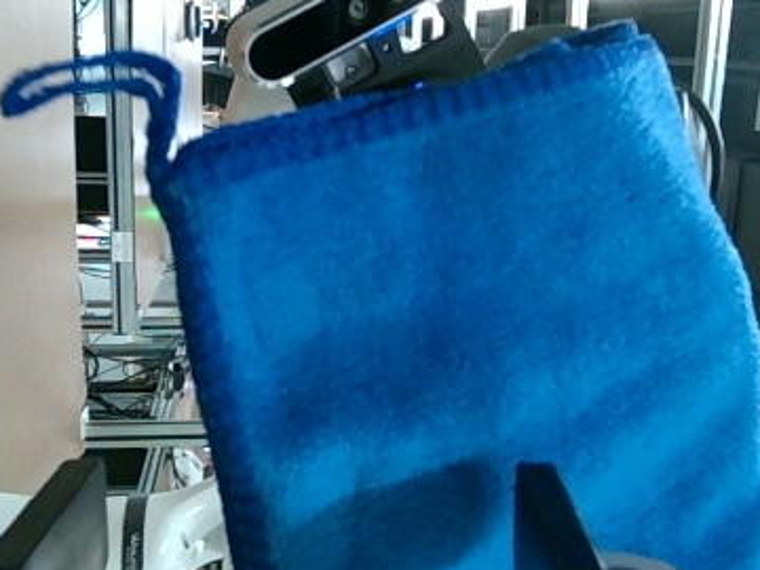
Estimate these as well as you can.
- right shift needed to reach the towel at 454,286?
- Yes.
